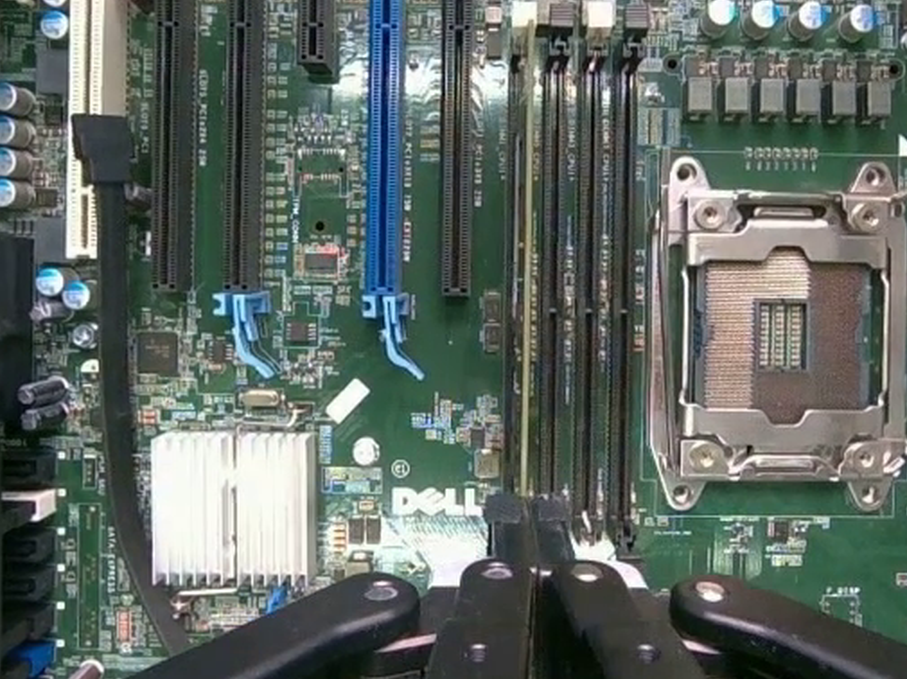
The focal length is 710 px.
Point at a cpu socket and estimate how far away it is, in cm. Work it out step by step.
Location: (778, 299)
Endpoints: (780, 193), (780, 480)
Apparent span = 480 - 193 = 287 px
Real span ≈ 8.4 cm
Distance from the camera = focal length · real span / apparent span = 710 · 8.4 / 287 = 20.8 cm
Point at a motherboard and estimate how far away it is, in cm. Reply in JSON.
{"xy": [530, 146], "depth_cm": 18.6}
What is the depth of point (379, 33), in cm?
19.9
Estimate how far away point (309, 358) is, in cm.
20.8
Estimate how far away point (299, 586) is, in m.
0.205
